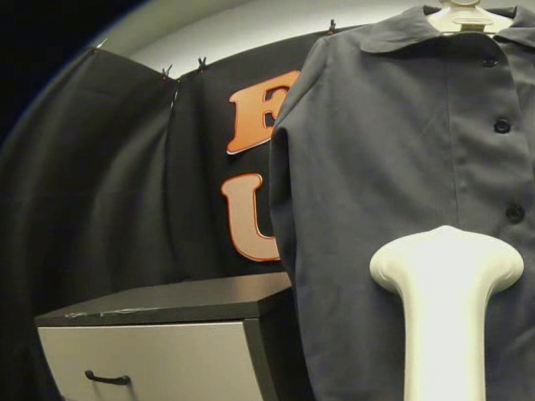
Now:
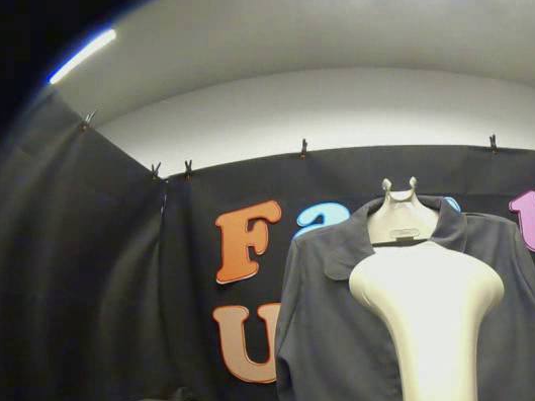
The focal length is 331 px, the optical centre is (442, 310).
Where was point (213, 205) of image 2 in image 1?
[228, 87]
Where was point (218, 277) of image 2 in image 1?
[229, 149]
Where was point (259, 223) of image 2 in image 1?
[279, 91]
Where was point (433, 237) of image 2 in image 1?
[511, 28]
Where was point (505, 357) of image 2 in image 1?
out of view
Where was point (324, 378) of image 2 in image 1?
[346, 170]
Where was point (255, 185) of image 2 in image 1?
[276, 61]
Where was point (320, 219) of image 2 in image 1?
hidden
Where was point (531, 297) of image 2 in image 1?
out of view
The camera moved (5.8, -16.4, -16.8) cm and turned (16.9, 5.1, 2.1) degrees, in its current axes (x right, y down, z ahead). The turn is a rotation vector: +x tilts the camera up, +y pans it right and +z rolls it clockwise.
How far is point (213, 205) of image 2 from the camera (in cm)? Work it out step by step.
In image 1: (228, 87)
Lens distortion: too large to triangulate
Depth ≈ 102.1 cm
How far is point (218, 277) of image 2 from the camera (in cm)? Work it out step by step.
In image 1: (229, 149)
Lens distortion: too large to triangulate
Depth ≈ 99.4 cm
